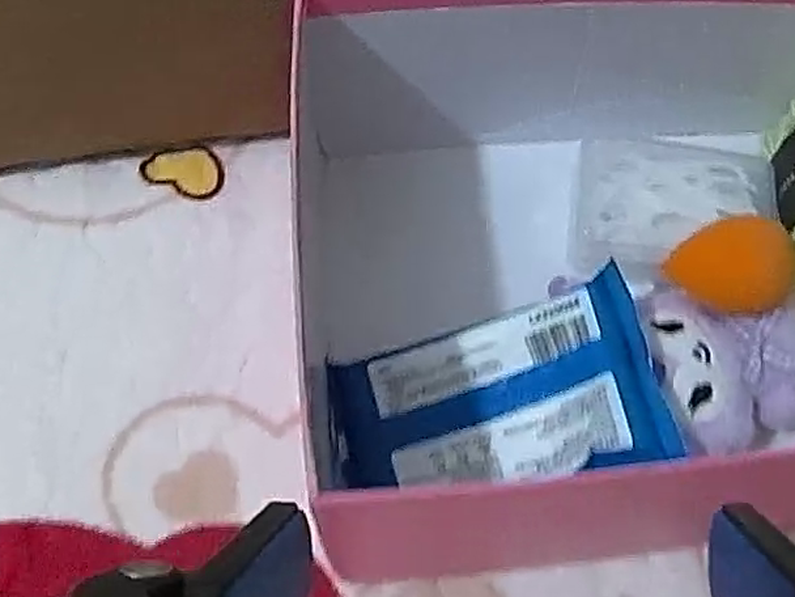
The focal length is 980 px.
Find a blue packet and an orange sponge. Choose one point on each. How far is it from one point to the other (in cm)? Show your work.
Blue packet: at (502, 403), depth ≈ 37.2 cm
Orange sponge: at (734, 263), depth ≈ 38.0 cm
Offset across the image ≈ 10.7 cm
Depth offset = 38.0 - 37.2 = 0.8 cm
Total distance = √(offset across the image² + depth offset²) = √(10.7² + 0.8²) = 10.7 cm
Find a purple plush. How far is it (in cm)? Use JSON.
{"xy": [734, 364], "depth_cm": 38.1}
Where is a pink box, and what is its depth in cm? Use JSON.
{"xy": [674, 500], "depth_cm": 30.9}
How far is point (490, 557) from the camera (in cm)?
34.7
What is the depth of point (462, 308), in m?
0.424
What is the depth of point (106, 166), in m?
0.439
